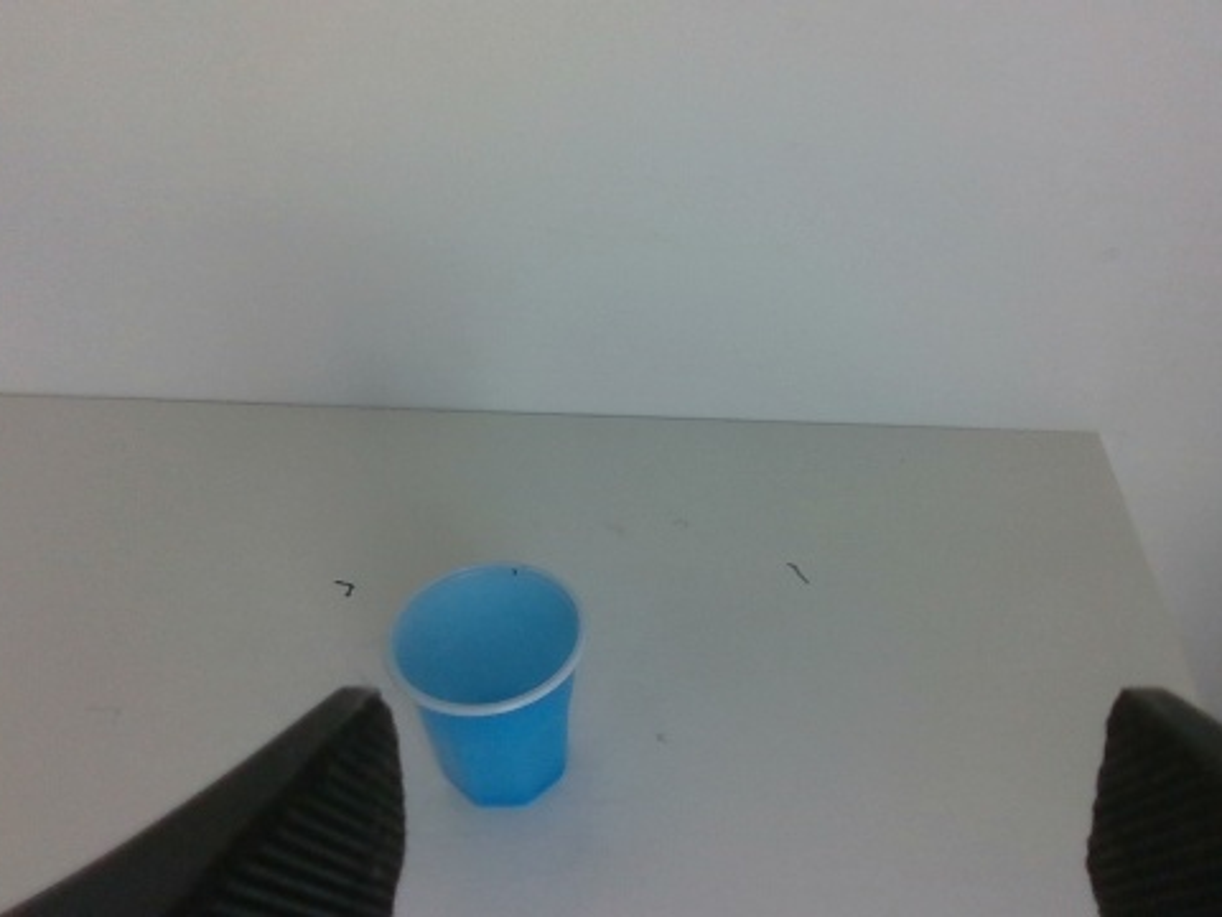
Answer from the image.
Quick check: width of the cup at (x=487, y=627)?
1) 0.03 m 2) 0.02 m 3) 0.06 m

3

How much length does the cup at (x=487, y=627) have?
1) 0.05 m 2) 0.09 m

2

